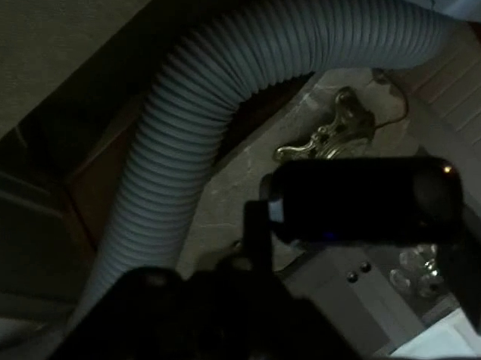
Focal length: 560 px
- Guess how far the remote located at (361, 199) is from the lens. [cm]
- 15.0 cm.
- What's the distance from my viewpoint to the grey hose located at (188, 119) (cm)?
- 74.8 cm.
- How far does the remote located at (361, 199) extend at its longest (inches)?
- 2.1 in.
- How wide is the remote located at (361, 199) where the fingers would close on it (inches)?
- 0.9 in.
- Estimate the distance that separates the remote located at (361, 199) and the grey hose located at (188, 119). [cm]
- 61.4 cm.
